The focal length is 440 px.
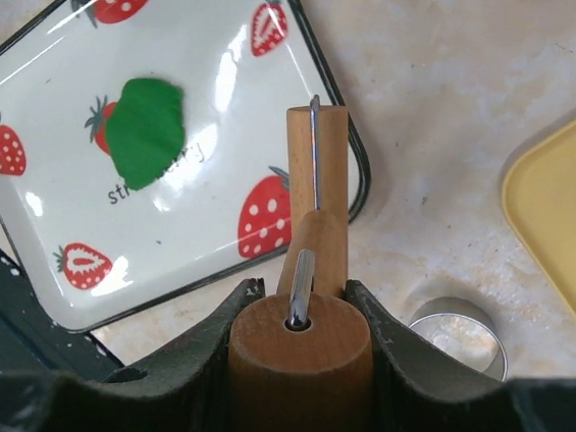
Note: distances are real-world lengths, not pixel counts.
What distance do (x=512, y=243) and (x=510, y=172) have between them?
5.0 centimetres

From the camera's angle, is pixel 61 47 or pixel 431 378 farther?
pixel 61 47

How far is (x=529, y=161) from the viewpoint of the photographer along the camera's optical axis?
0.929 ft

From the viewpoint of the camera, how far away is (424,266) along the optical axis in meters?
0.32

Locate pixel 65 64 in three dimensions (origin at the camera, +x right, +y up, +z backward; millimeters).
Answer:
(-198, 135, -409)

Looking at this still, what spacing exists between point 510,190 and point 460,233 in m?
0.04

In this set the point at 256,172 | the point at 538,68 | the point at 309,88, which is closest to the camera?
the point at 538,68

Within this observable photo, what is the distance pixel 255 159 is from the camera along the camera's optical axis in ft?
1.16

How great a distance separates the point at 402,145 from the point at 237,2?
0.547 feet

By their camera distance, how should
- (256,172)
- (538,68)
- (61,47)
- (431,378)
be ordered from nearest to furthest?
(431,378)
(538,68)
(256,172)
(61,47)

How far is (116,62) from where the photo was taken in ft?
1.27

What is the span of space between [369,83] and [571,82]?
130mm

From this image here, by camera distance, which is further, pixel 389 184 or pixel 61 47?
pixel 61 47

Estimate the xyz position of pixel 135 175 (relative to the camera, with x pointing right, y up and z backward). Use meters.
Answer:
(-0.134, 0.035, -0.398)

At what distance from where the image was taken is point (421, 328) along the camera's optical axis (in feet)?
1.07

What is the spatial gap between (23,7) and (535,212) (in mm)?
467

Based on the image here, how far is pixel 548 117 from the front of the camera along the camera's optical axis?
27.6cm

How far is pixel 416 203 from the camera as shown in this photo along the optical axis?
31.4cm

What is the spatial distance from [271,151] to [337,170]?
16.2cm

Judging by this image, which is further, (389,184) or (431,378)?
(389,184)

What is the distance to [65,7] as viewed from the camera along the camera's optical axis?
40.0 cm

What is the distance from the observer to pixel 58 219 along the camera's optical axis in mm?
441

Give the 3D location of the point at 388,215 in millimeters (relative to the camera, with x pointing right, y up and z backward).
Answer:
(75, 0, -323)
